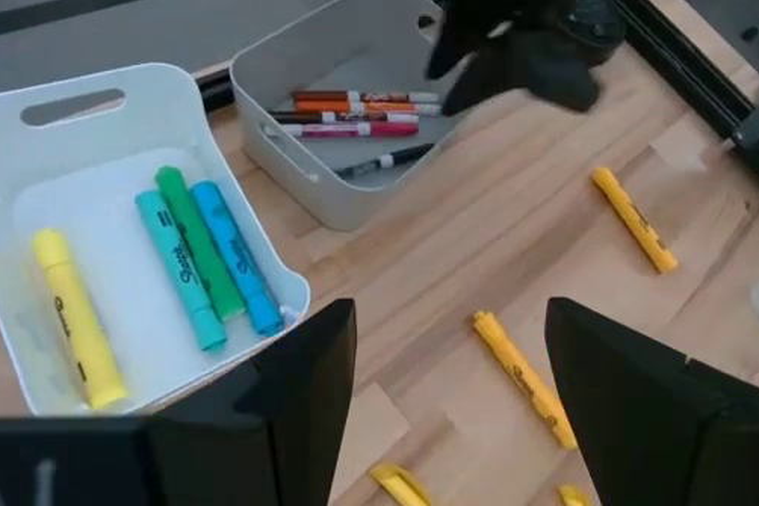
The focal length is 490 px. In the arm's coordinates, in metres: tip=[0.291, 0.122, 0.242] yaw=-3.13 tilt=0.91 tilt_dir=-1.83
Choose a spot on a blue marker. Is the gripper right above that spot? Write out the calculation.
Blue marker: pixel (238, 257)
Spot straight below the gripper: (303, 450)
Error right in the picture ≈ -0.061 m
Error up in the picture ≈ 0.117 m
Picture right, in the arm's axes = (cos(yaw), sin(yaw)) = (cos(-3.13), sin(-3.13)) = (-1.000, -0.012)
Picture up, in the arm's axes = (-sin(yaw), cos(yaw)) = (0.012, -1.000)
Move = error right × picture right + error up × picture up = -0.061 × (-1.000, -0.012) + 0.117 × (0.012, -1.000) = (0.062, -0.116) m
New position = tip + move = (0.291, 0.122) + (0.062, -0.116) = (0.353, 0.006) m
Distance to move = √(0.062² + (-0.116)²) = 0.132 m
Lined up (within 0.02 m)? 0.132 ≥ 0.02, so no
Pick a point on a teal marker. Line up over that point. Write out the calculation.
Teal marker: pixel (177, 271)
Spot straight below the gripper: (303, 450)
Error right in the picture ≈ -0.096 m
Error up in the picture ≈ 0.101 m
Picture right, in the arm's axes = (cos(yaw), sin(yaw)) = (cos(-3.13), sin(-3.13)) = (-1.000, -0.012)
Picture up, in the arm's axes = (-sin(yaw), cos(yaw)) = (0.012, -1.000)
Move = error right × picture right + error up × picture up = -0.096 × (-1.000, -0.012) + 0.101 × (0.012, -1.000) = (0.097, -0.100) m
New position = tip + move = (0.291, 0.122) + (0.097, -0.100) = (0.388, 0.022) m
Distance to move = √(0.097² + (-0.100)²) = 0.139 m
Lined up to begin with (within 0.02 m)? 0.139 ≥ 0.02, so no
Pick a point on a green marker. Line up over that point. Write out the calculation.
Green marker: pixel (203, 249)
Spot straight below the gripper: (303, 450)
Error right in the picture ≈ -0.084 m
Error up in the picture ≈ 0.119 m
Picture right, in the arm's axes = (cos(yaw), sin(yaw)) = (cos(-3.13), sin(-3.13)) = (-1.000, -0.012)
Picture up, in the arm's axes = (-sin(yaw), cos(yaw)) = (0.012, -1.000)
Move = error right × picture right + error up × picture up = -0.084 × (-1.000, -0.012) + 0.119 × (0.012, -1.000) = (0.085, -0.118) m
New position = tip + move = (0.291, 0.122) + (0.085, -0.118) = (0.376, 0.004) m
Distance to move = √(0.085² + (-0.118)²) = 0.145 m
Lined up to begin with (within 0.02 m)? 0.145 ≥ 0.02, so no
